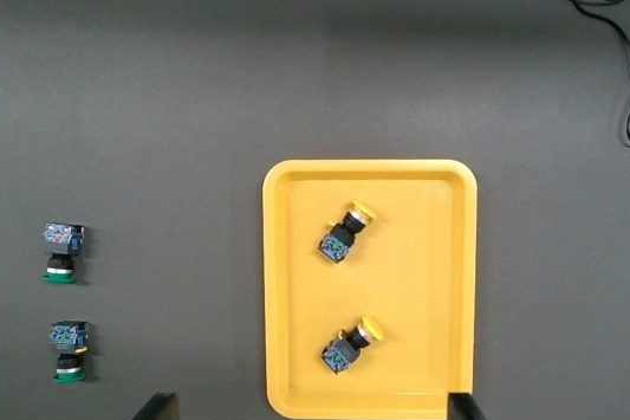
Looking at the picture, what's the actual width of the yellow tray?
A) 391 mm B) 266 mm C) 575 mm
B
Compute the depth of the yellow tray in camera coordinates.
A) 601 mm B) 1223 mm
A
